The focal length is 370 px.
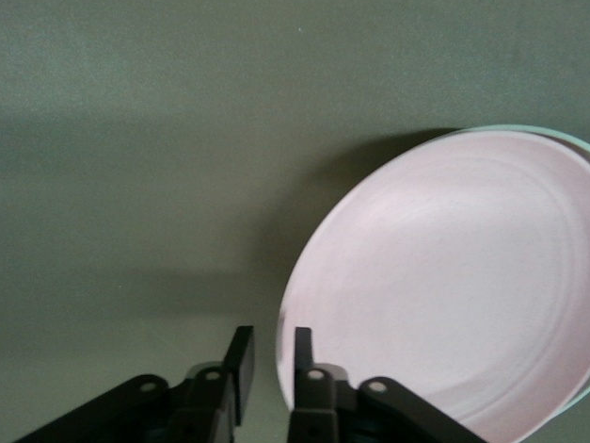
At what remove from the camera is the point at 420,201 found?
0.19 metres

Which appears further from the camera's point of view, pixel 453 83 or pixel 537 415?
pixel 537 415

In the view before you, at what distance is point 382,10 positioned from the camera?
0.18 meters

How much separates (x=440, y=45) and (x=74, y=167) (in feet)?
0.66

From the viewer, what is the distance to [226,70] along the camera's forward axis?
0.599ft

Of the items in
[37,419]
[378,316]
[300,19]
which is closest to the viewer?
[300,19]

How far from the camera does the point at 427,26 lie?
0.594 ft

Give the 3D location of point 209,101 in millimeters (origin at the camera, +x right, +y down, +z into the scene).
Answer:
(-44, -61, 186)

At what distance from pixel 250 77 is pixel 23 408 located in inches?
9.98

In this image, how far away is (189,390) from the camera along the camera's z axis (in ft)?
0.36

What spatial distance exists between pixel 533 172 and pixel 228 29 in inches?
6.61

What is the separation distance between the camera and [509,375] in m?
0.22

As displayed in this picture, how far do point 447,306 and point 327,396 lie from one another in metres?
0.13

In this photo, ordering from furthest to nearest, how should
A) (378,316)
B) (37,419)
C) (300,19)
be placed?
(37,419) > (378,316) > (300,19)

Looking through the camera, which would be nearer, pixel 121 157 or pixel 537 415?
pixel 121 157

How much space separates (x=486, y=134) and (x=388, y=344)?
0.12 m

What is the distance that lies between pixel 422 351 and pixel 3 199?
0.25 meters

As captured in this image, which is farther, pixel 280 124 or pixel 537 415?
pixel 537 415

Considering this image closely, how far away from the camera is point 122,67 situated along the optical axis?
180 mm

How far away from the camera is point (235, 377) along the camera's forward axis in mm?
126

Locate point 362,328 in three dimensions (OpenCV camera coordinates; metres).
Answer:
(0.038, 0.061, 0.206)

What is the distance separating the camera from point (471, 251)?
0.658 ft

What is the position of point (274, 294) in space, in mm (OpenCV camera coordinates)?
(-13, 44, 220)
